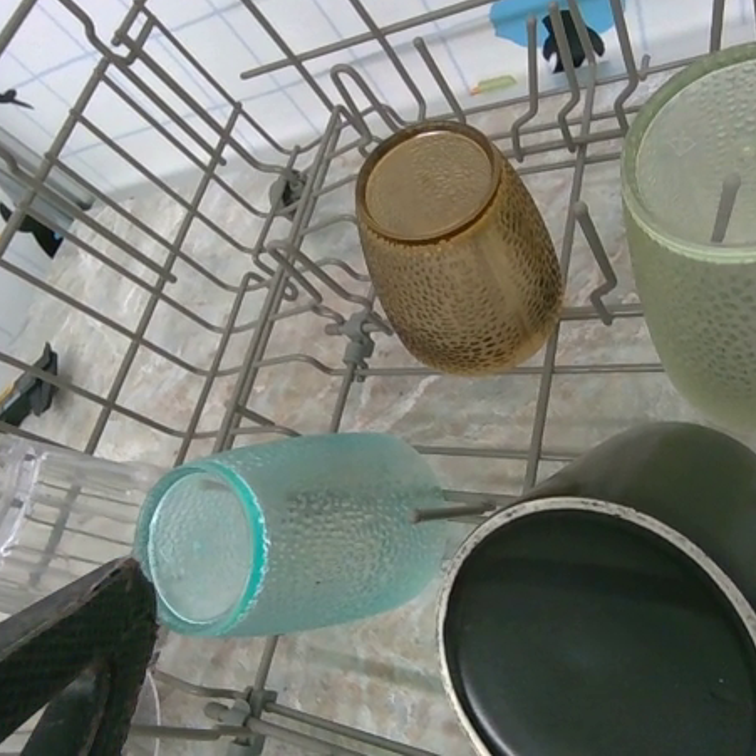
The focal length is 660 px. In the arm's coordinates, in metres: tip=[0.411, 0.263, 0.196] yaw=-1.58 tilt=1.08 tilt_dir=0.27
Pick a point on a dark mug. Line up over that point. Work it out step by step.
Dark mug: at (616, 622)
Where the gripper would land: (603, 653)
Offset right in the image ≈ 0.005 m
Offset up in the image ≈ 0.005 m
Image right, in the arm's axes = (cos(yaw), sin(yaw)) = (cos(-1.58), sin(-1.58)) = (-0.009, -1.000)
Image up, in the arm's axes = (-sin(yaw), cos(yaw)) = (1.000, -0.009)
Move = offset right · image right + offset up · image up = 0.005 · (-0.009, -1.000) + 0.005 · (1.000, -0.009) = (0.005, -0.005) m
New position = tip + move = (0.411, 0.263) + (0.005, -0.005) = (0.416, 0.258) m
Length of the move = √(0.005² + (-0.005)²) = 0.007 m
Lined up already (within 0.02 m)? 0.007 < 0.02, so yes
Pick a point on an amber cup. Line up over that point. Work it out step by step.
Amber cup: at (456, 245)
Where the gripper would land: (603, 653)
Offset right in the image ≈ -0.027 m
Offset up in the image ≈ 0.115 m
Image right, in the arm's axes = (cos(yaw), sin(yaw)) = (cos(-1.58), sin(-1.58)) = (-0.009, -1.000)
Image up, in the arm's axes = (-sin(yaw), cos(yaw)) = (1.000, -0.009)
Move = offset right · image right + offset up · image up = -0.027 · (-0.009, -1.000) + 0.115 · (1.000, -0.009) = (0.115, 0.026) m
New position = tip + move = (0.411, 0.263) + (0.115, 0.026) = (0.526, 0.289) m
Length of the move = √(0.115² + 0.026²) = 0.118 m
Lined up already (within 0.02 m)? 0.118 ≥ 0.02, so no
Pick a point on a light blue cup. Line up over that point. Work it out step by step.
Light blue cup: at (289, 530)
Where the gripper would land: (603, 653)
Offset right in the image ≈ -0.093 m
Offset up in the image ≈ 0.039 m
Image right, in the arm's axes = (cos(yaw), sin(yaw)) = (cos(-1.58), sin(-1.58)) = (-0.009, -1.000)
Image up, in the arm's axes = (-sin(yaw), cos(yaw)) = (1.000, -0.009)
Move = offset right · image right + offset up · image up = -0.093 · (-0.009, -1.000) + 0.039 · (1.000, -0.009) = (0.040, 0.093) m
New position = tip + move = (0.411, 0.263) + (0.040, 0.093) = (0.451, 0.356) m
Length of the move = √(0.040² + 0.093²) = 0.101 m
Lined up already (within 0.02 m)? 0.101 ≥ 0.02, so no
